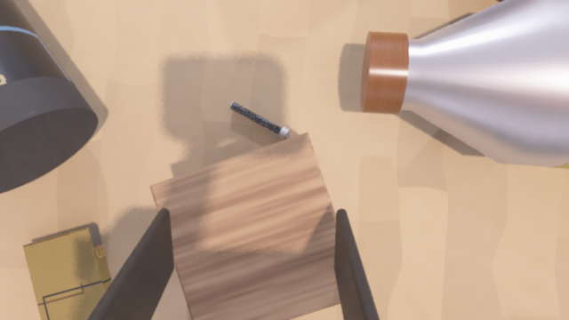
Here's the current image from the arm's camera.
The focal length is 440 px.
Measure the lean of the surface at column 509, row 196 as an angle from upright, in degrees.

90 deg

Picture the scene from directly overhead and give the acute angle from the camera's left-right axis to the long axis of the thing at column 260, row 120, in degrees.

29 deg

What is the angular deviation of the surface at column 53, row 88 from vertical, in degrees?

20 deg

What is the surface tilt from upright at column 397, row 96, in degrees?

47 deg

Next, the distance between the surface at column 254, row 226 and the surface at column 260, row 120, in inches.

2.6 inches

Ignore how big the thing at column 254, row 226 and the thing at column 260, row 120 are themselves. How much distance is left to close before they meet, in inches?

0.2 inches

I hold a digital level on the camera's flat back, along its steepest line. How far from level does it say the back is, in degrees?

5 deg

